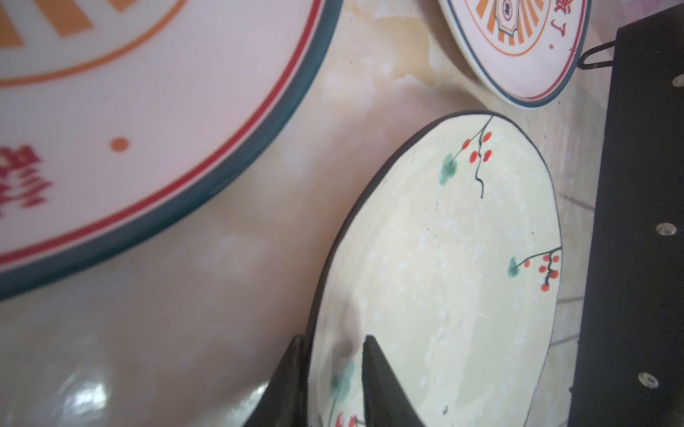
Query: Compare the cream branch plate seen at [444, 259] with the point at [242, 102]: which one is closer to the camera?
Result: point at [242, 102]
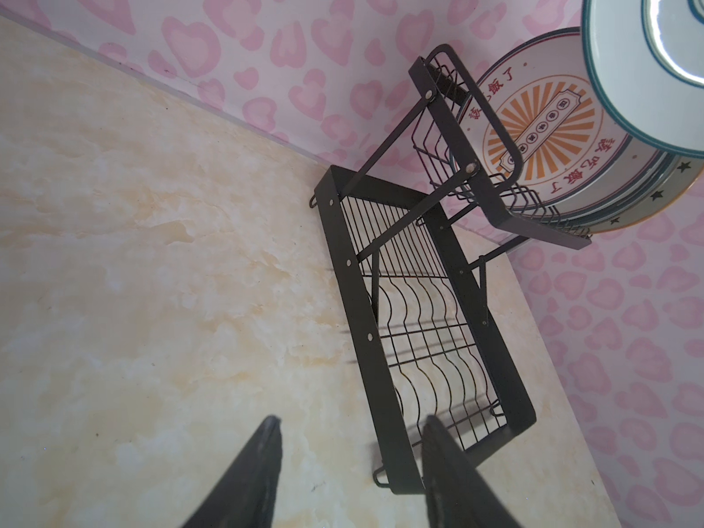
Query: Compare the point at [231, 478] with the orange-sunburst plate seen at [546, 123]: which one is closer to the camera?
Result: point at [231, 478]
